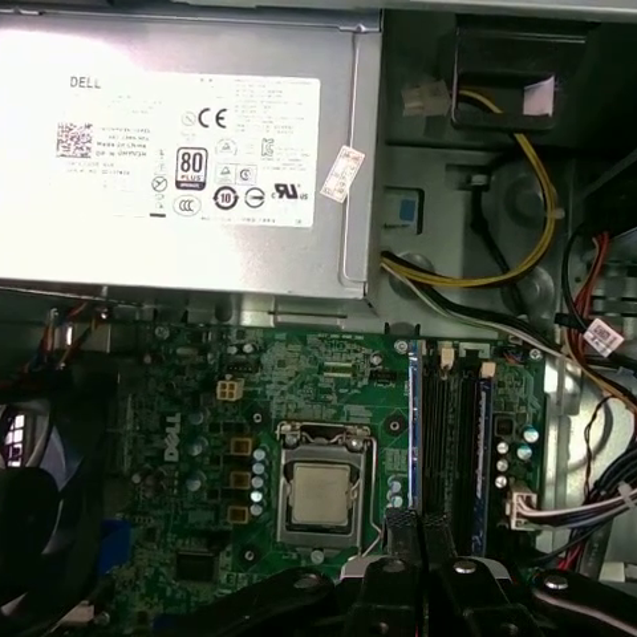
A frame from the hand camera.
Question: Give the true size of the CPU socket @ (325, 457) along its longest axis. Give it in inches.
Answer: 2.6

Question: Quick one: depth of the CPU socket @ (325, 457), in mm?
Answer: 280

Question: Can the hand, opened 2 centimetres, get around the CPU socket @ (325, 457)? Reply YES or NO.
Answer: NO

